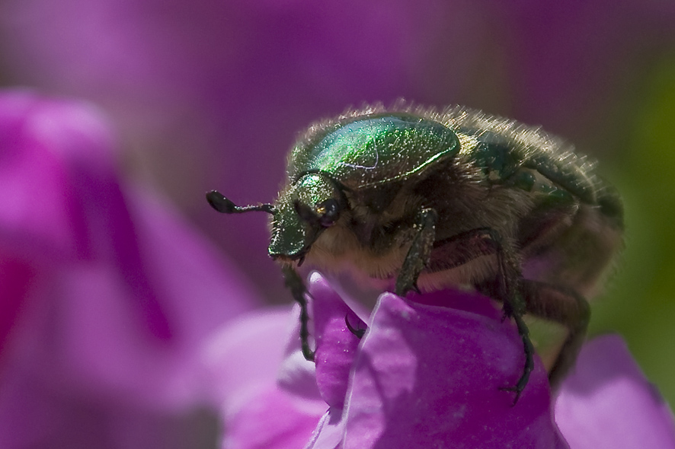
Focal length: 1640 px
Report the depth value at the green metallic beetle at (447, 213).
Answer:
5.7 centimetres
